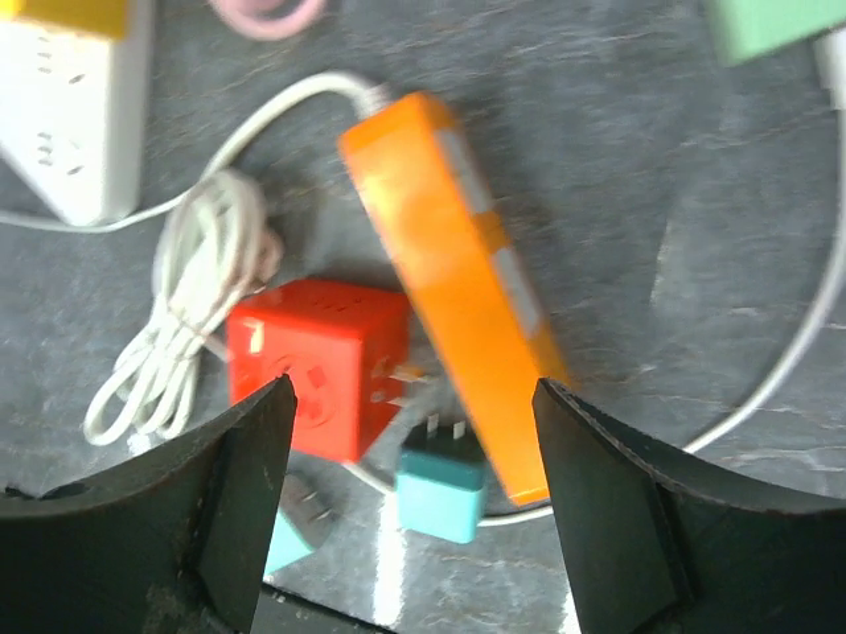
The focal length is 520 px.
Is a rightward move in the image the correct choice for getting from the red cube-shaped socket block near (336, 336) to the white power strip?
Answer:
no
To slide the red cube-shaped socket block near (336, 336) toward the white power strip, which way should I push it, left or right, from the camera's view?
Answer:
left
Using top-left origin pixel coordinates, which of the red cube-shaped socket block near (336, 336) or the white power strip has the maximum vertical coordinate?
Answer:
the red cube-shaped socket block
